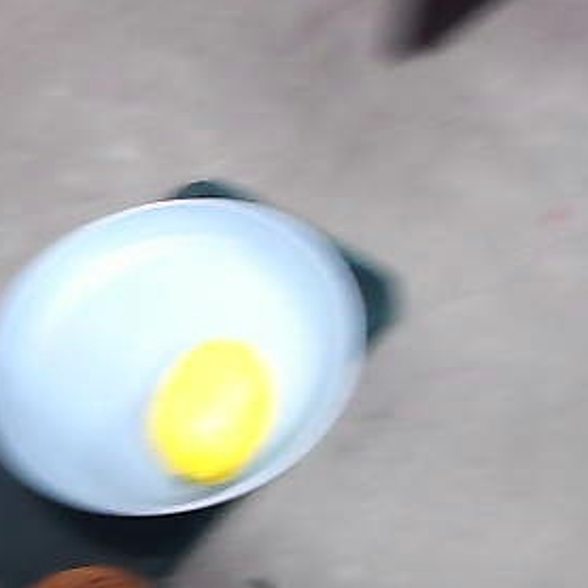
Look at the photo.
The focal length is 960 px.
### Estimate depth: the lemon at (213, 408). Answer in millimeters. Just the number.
456

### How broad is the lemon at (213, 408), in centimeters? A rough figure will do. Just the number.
6

